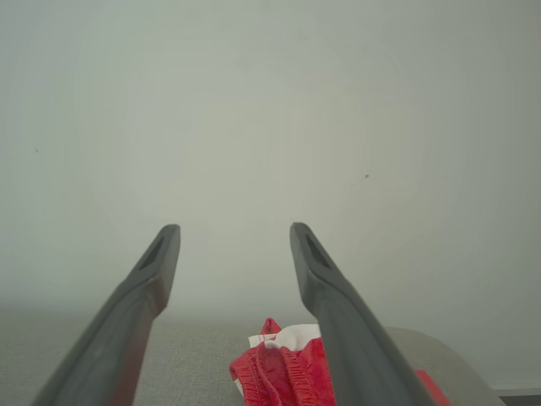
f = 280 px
What's the camera's distance to the surface at (430, 16), in cm? -> 44.3cm
Give the depth of the surface at (119, 15) relative to the camera. (Unit: cm) -> 42.8cm
How far does the camera sit from the surface at (211, 331), in cm? -> 38.9cm
What depth does the camera see the surface at (240, 273) at, in cm? -> 52.8cm
Report the depth value at the surface at (328, 44). (Unit: cm) -> 44.9cm
